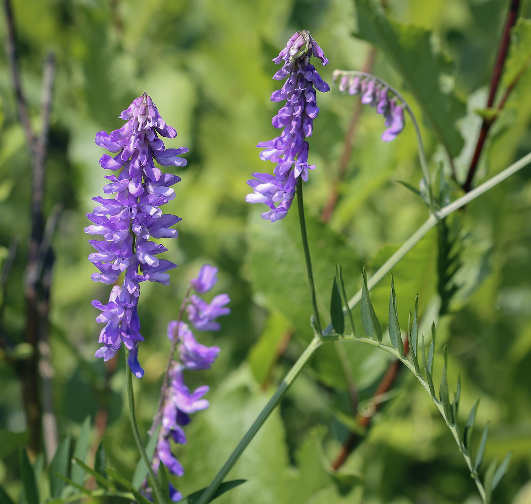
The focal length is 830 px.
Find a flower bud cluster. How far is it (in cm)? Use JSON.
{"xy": [133, 223], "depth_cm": 19.1}
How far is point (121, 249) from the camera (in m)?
0.194
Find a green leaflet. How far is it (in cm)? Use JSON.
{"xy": [395, 320], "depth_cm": 21.3}
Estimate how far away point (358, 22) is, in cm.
28.1
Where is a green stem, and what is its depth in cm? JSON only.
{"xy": [307, 254], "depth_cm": 21.0}
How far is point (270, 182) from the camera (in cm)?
20.6
